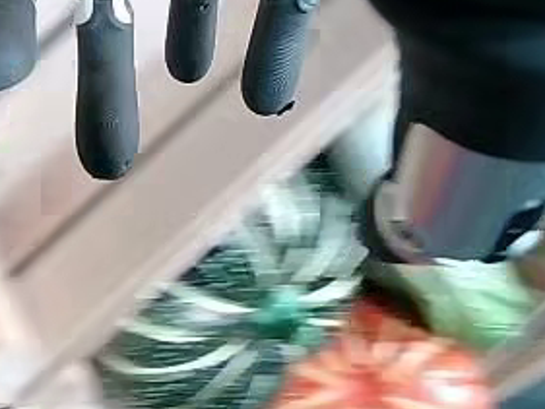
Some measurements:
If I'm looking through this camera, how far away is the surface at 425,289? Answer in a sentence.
The surface at 425,289 appears at a camera distance of 0.501 m.
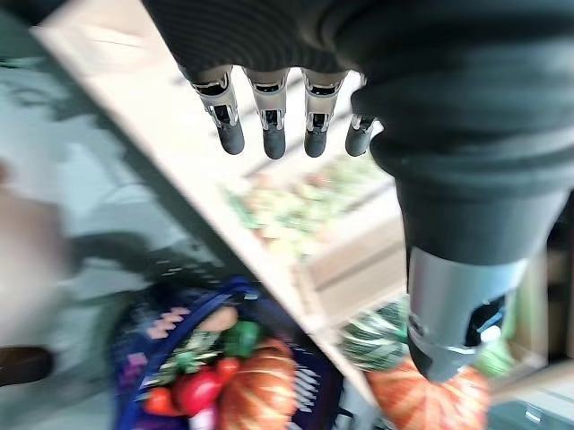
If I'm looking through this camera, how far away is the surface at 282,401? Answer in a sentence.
The surface at 282,401 appears at a camera distance of 0.582 m.
